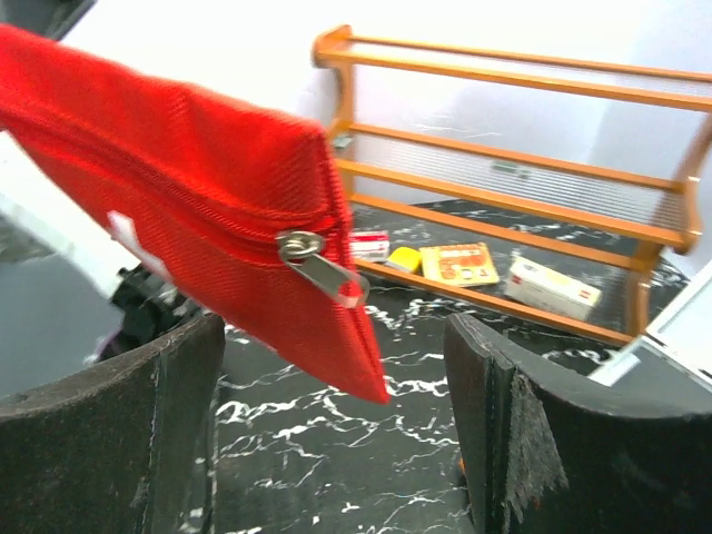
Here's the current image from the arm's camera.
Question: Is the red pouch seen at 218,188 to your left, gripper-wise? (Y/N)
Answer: Y

